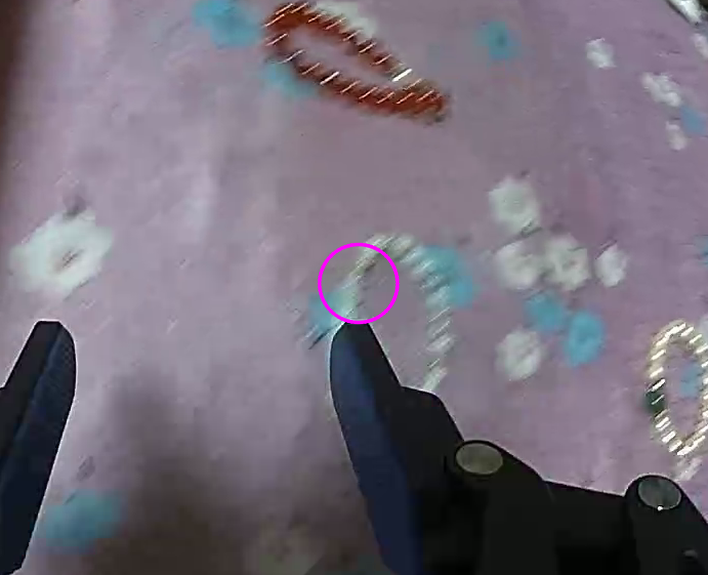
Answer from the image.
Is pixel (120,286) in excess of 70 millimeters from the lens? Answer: yes
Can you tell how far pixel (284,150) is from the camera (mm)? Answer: 207 millimeters
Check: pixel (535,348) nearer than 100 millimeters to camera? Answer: no
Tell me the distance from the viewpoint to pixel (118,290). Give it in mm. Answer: 169 millimeters
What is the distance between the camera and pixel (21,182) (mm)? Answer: 160 millimeters
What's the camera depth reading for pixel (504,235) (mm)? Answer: 251 millimeters
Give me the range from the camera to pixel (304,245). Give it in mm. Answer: 203 millimeters
